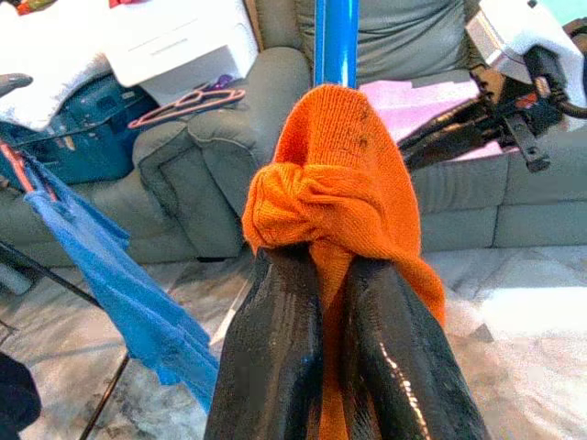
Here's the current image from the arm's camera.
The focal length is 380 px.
Question: Ranking the spot at column 550, row 231 and the spot at column 27, row 169 by distance from the camera, which comes out farther? Answer in a sentence.
Answer: Of the two, the spot at column 550, row 231 and the spot at column 27, row 169, the farther is the spot at column 550, row 231.

Question: Which is the more distant of the spot at column 567, row 405 and the spot at column 124, row 24? Answer in a sentence.
Answer: Of the spot at column 567, row 405 and the spot at column 124, row 24, the one sitting further away is the spot at column 124, row 24.

Question: Distance from camera to the spot at column 114, row 228: does it exceed 100 cm? Return a boolean.
Answer: False

Question: Let me know the depth of the spot at column 95, row 393. Answer in a sentence.
Answer: The distance between the lens and the spot at column 95, row 393 is 102.1 cm.

Question: Estimate the distance from the camera to the spot at column 535, row 73. Answer in a sentence.
Answer: In this image, the depth of the spot at column 535, row 73 is roughly 18.2 cm.

Question: If you stretched a string from the spot at column 567, row 405 straight to the spot at column 535, row 73, how long would it be? Answer in a sentence.
Answer: The direct distance between the spot at column 567, row 405 and the spot at column 535, row 73 works out to 82.7 cm.

